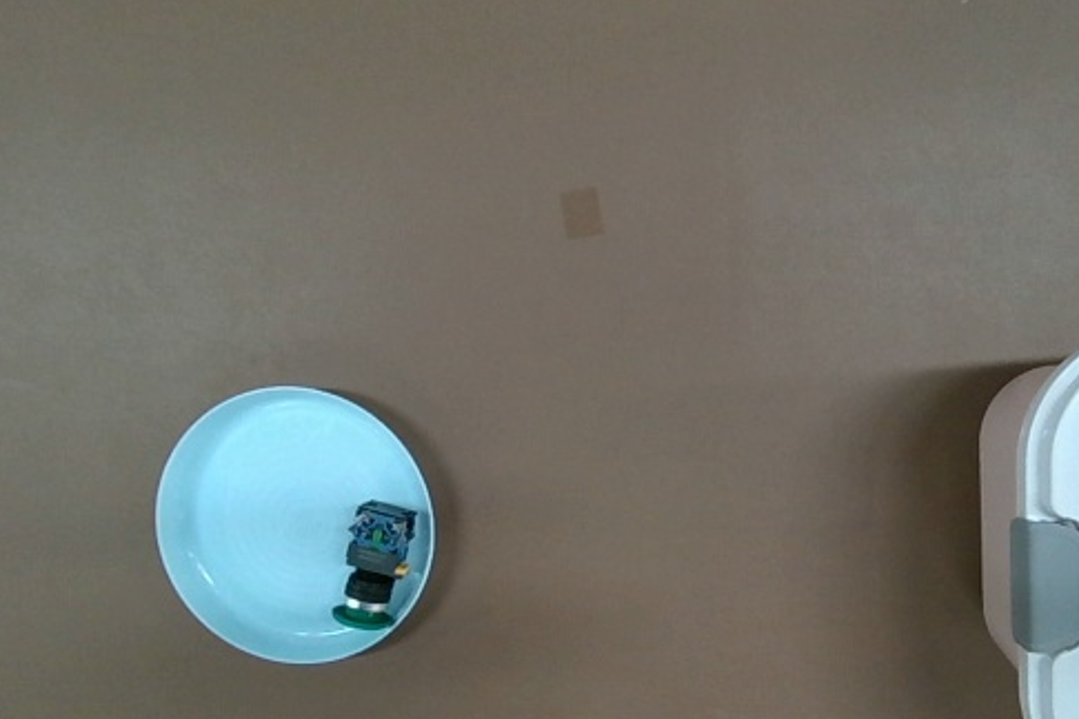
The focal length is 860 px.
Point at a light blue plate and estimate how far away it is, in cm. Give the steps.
Pixel: (265, 480)
Endpoints: (200, 620), (389, 431)
Apparent span = √((389 − 200)² + (620 − 431)²) = 267 px
Real span ≈ 18.3 cm
Depth = focal length × real span / apparent span = 860 × 18.3 / 267 = 58.9 cm
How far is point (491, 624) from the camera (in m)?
0.581
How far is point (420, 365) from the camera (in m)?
0.559
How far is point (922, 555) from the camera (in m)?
0.563
